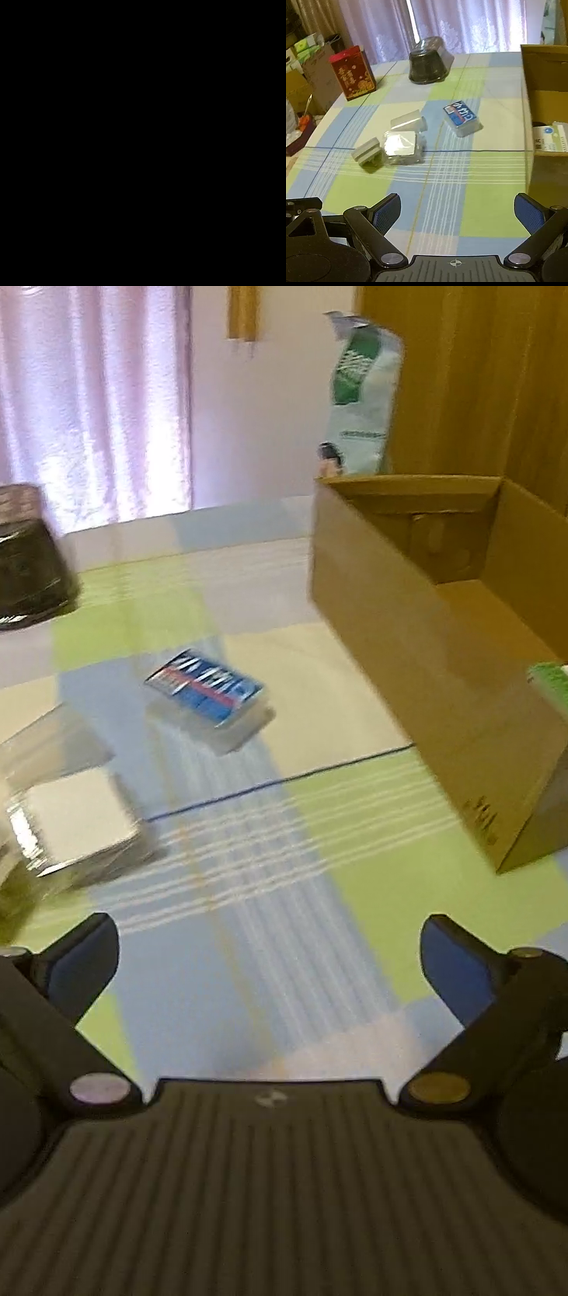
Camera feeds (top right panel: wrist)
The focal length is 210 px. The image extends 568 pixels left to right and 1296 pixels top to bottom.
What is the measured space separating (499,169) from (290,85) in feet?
4.329

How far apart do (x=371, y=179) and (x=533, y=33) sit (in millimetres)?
1259

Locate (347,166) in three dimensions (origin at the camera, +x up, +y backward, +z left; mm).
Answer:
(-58, -480, 186)

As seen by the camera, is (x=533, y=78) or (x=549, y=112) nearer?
(x=549, y=112)

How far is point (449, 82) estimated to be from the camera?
0.620m

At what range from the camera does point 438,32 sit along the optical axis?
1.490 meters

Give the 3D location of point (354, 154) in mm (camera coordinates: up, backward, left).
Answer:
(-26, -420, 147)

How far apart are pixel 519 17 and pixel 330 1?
154.3 cm

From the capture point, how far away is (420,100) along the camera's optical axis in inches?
23.09

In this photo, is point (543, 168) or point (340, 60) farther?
point (340, 60)

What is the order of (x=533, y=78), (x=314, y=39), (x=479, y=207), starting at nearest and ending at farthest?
(x=479, y=207) → (x=533, y=78) → (x=314, y=39)

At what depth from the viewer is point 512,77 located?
0.567 metres

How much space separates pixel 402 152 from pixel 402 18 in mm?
1399

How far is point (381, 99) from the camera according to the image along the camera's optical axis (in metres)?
0.644

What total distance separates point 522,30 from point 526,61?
3.637 feet

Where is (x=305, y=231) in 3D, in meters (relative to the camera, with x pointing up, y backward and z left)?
(-0.036, -0.073, 0.051)

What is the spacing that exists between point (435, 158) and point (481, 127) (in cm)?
12.3

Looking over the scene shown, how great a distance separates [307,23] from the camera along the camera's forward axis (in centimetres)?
164.3

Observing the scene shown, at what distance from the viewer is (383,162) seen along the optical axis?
1.502 ft

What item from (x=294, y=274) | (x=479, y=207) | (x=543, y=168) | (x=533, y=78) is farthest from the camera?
(x=533, y=78)

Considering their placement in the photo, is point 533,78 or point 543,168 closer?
point 543,168

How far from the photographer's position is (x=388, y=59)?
170.9 centimetres

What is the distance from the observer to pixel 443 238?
30.8 cm
